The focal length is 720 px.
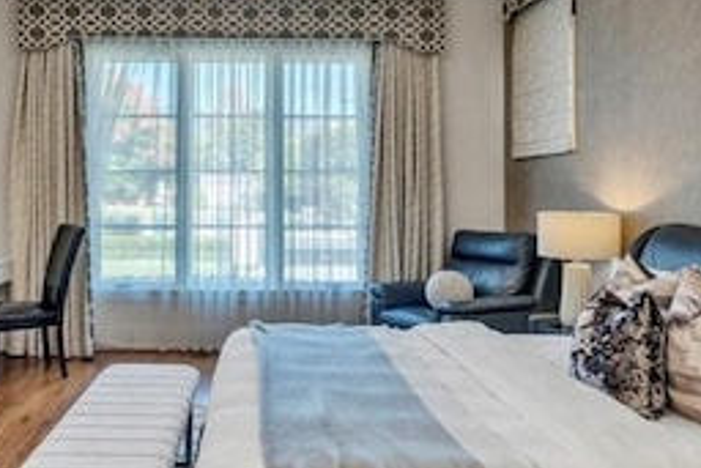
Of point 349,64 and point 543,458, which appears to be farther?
point 349,64

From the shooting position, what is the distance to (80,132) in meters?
5.11

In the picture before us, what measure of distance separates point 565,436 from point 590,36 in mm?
3063

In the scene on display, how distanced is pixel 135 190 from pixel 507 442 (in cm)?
398

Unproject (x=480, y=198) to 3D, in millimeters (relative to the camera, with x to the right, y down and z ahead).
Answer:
(951, -293, 5795)

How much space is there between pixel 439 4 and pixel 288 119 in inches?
56.3

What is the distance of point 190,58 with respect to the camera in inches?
209

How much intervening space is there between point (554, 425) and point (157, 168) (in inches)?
154

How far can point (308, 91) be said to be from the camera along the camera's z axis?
548 centimetres

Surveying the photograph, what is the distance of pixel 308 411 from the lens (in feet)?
7.35

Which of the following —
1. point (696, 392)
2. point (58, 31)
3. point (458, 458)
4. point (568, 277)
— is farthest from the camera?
point (58, 31)

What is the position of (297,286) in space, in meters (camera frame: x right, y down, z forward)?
(-0.45, 0.39, 5.56)

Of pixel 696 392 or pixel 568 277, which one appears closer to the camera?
pixel 696 392

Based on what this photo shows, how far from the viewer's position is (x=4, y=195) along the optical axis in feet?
16.8

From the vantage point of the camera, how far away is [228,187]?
5.42m

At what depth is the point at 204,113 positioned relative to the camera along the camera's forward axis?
5.35 m

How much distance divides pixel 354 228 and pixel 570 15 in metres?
2.10

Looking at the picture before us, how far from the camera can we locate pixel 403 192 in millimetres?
5570

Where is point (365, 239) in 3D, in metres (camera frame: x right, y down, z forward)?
(0.07, 0.03, 5.59)

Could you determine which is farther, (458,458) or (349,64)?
(349,64)

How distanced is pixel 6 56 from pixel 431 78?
322cm

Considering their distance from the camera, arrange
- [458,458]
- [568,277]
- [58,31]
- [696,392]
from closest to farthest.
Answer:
[458,458] → [696,392] → [568,277] → [58,31]

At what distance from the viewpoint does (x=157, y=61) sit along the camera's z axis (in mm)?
5268
